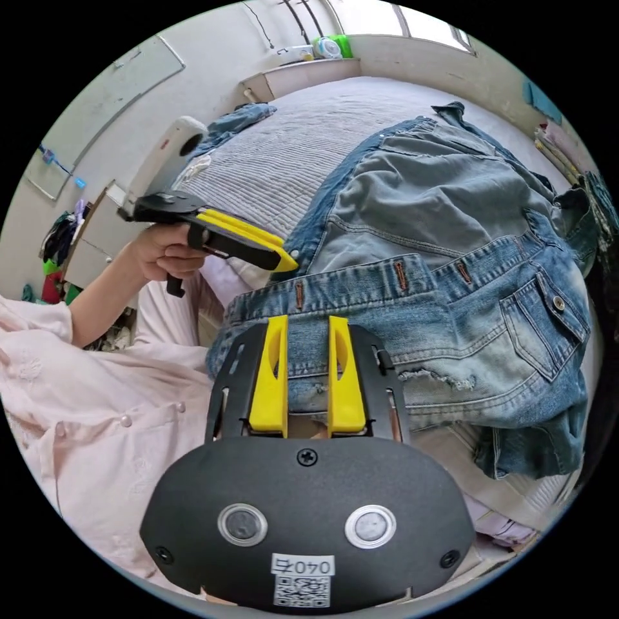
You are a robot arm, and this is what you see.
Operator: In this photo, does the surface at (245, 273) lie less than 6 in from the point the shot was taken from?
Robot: No.
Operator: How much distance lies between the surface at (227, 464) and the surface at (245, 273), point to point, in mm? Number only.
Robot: 229
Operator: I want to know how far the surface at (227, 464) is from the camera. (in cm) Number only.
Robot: 4
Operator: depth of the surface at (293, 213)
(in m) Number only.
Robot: 0.23
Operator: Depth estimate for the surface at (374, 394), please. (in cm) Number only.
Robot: 7
